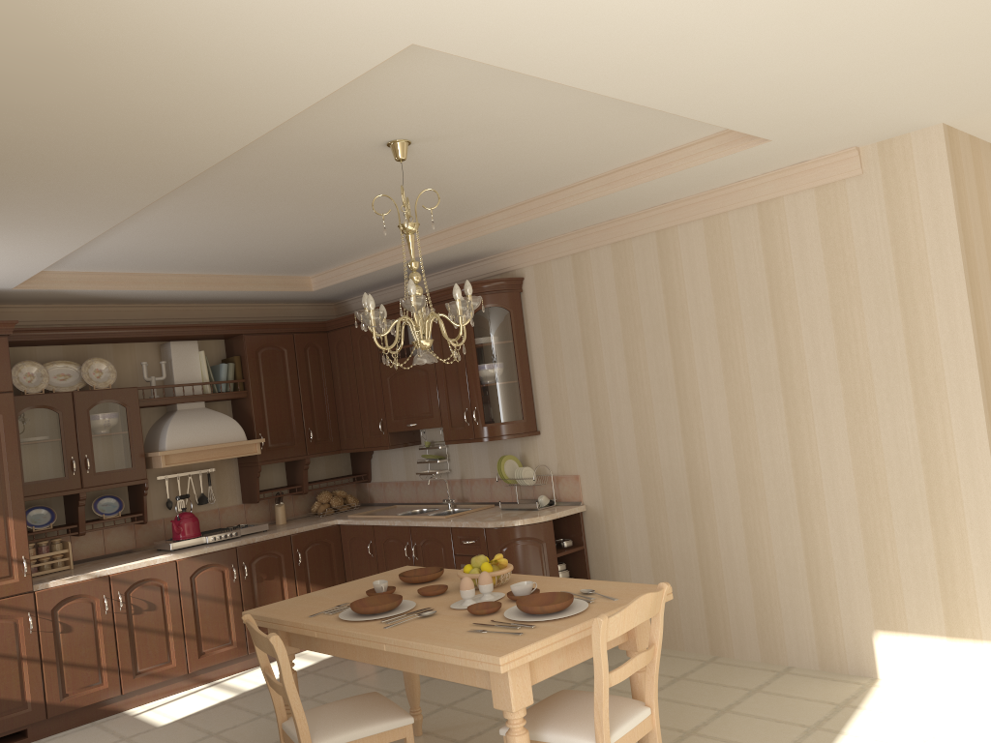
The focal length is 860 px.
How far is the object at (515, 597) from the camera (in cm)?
324.1
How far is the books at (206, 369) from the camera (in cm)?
607.0
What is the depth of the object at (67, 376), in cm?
541.4
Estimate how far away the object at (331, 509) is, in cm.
663.2
